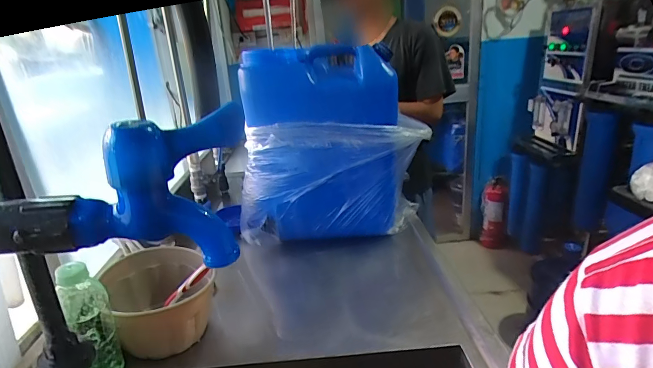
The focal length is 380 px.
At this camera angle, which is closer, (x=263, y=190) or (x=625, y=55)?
(x=263, y=190)

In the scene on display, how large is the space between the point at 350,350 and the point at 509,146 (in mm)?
2254

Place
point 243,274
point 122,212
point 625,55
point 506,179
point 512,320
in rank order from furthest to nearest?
1. point 506,179
2. point 512,320
3. point 625,55
4. point 243,274
5. point 122,212

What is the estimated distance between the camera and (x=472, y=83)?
247.7 cm

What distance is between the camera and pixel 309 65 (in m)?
0.763

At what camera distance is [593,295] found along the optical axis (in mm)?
216

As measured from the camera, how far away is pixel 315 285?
2.343 ft

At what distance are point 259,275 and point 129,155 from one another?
65.7cm

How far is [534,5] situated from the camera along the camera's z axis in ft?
6.765

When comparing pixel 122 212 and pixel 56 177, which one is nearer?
pixel 122 212

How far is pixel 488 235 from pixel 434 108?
4.109 feet

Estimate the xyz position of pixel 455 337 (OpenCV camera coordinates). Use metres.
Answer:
(0.194, 0.231, 0.568)

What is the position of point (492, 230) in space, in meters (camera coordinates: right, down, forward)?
(0.988, 0.276, 2.249)

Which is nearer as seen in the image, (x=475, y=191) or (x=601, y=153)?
(x=601, y=153)

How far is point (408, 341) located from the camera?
22.36 inches

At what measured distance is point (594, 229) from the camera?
1710 mm

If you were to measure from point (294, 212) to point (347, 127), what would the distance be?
0.211 metres

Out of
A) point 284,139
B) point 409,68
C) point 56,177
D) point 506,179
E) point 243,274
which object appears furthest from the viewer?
point 506,179

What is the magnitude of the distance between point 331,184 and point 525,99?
2.128m

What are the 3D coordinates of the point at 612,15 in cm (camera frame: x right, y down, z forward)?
(128.4, -75.9, 170.3)

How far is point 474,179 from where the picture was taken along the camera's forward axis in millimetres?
2492

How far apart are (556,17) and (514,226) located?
1098mm

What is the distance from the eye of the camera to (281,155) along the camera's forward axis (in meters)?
0.756
